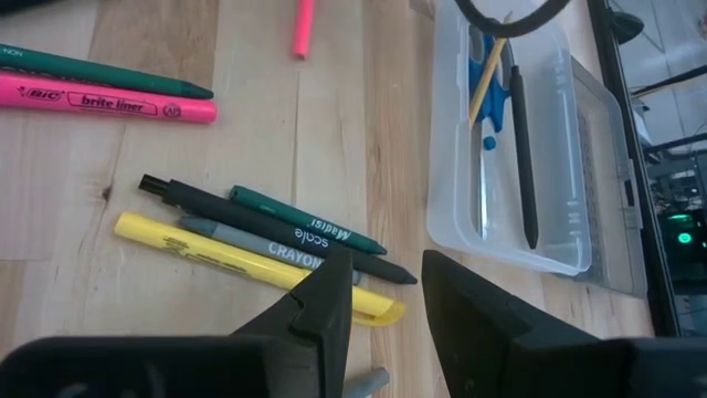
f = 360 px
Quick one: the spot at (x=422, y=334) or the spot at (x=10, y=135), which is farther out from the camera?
The spot at (x=422, y=334).
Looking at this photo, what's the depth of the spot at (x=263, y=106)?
About 177 millimetres.
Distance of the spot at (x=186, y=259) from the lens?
About 143 millimetres.
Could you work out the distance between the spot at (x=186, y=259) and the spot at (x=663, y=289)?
About 493 millimetres.
